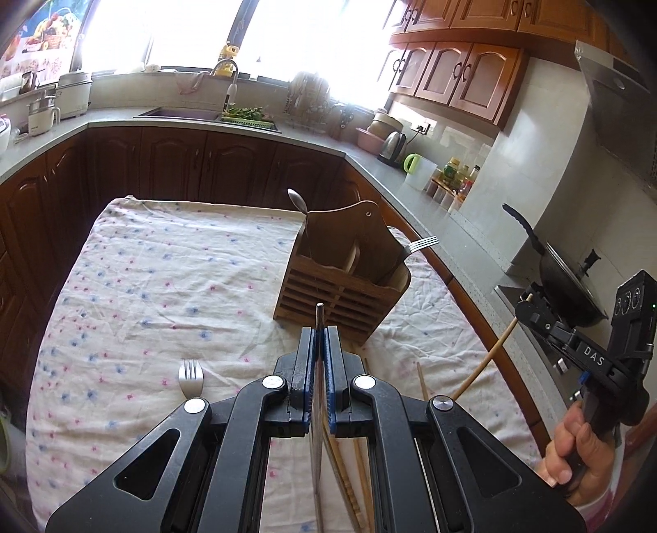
(1) Depth to the point at (511, 354), please. Round it.
Solution: 16 in.
(2) Need to know the nearer one: the point at (492, 414) or the point at (405, 303).
Solution: The point at (492, 414).
(3) which one is more distant the point at (331, 103) or the point at (326, 230)
Solution: The point at (331, 103).
(4) Looking at this photo, would you say the point at (378, 218) is nearer to the camera than the point at (192, 394)? Answer yes or no.
Solution: No.
(5) Estimate how far the point at (492, 414) lies from the point at (192, 394) in the physical scene. Round it.
Solution: 18 in.
